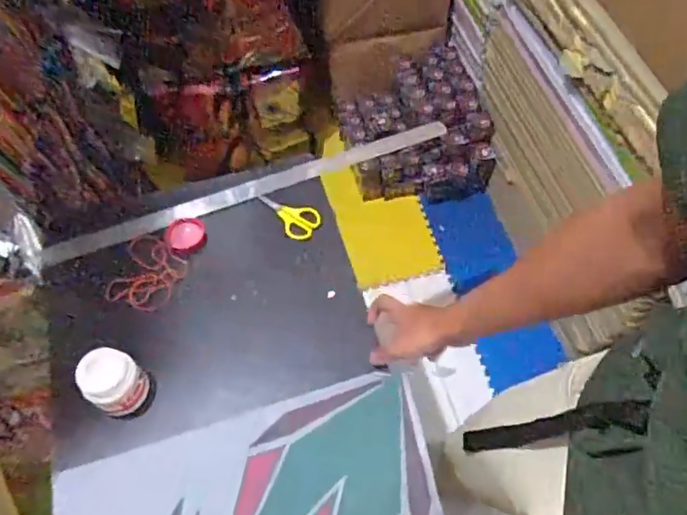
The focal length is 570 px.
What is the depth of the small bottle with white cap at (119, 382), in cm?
66.0
